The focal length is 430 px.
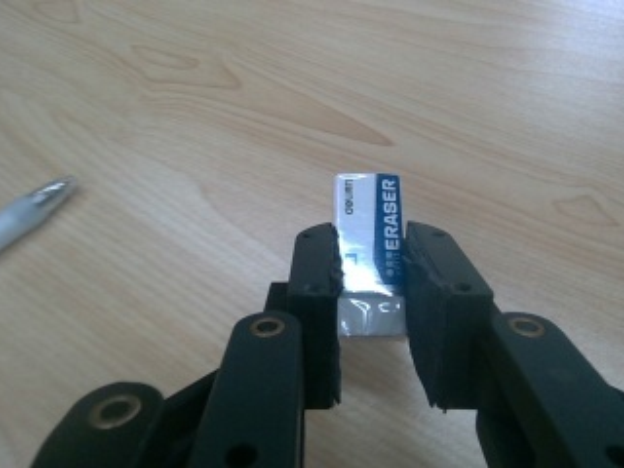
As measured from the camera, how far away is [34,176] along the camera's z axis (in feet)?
0.58

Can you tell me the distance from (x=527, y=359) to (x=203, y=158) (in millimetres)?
142

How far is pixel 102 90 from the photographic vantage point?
0.634ft

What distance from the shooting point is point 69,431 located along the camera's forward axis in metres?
0.05

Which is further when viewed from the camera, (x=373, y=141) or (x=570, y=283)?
(x=373, y=141)

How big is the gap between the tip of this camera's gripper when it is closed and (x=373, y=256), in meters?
0.02

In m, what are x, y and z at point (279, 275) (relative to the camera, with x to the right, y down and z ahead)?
(-0.011, 0.014, 0.146)

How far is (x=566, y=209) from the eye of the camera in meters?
0.15

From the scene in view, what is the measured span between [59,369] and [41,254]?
45mm

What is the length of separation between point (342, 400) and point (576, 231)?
98mm

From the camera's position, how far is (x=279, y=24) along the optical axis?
201mm

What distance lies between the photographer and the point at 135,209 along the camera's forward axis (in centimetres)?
16.4

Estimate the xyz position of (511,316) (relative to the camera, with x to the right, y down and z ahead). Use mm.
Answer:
(35, 14, 71)

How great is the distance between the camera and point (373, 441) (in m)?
0.12

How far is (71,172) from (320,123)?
4.04 inches

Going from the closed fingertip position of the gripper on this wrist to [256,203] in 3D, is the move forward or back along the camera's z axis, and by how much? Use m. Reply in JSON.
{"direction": "forward", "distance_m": 0.048}

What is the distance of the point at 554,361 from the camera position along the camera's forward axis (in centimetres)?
6.0

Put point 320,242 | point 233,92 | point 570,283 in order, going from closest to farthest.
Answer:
point 320,242
point 570,283
point 233,92

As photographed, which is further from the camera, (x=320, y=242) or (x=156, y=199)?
(x=156, y=199)

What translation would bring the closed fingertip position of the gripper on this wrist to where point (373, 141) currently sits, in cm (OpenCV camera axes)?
(1.0, -4.3, 5.4)

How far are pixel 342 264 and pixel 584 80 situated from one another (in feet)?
0.48

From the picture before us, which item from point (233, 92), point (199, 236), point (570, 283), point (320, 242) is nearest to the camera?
point (320, 242)

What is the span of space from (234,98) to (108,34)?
0.08m

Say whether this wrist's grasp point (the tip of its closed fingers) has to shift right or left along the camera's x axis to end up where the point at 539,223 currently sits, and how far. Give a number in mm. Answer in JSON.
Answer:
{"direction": "right", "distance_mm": 65}

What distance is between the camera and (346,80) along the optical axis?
0.18 m

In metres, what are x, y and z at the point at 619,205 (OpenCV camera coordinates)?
(0.109, -0.010, 0.144)

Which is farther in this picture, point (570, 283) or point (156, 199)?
point (156, 199)
